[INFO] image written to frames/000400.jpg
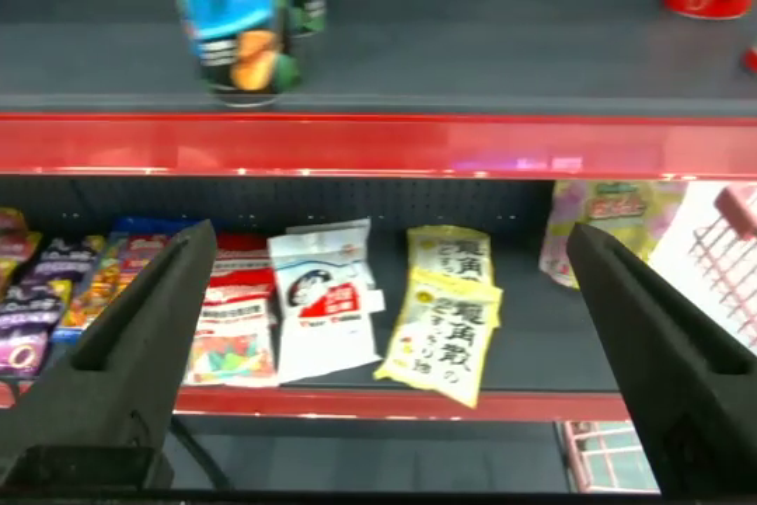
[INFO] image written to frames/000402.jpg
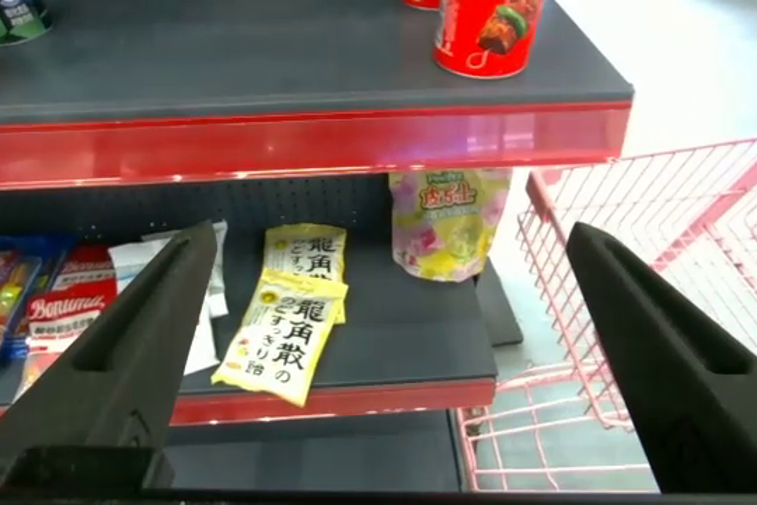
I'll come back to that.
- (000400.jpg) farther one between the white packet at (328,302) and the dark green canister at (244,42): white packet
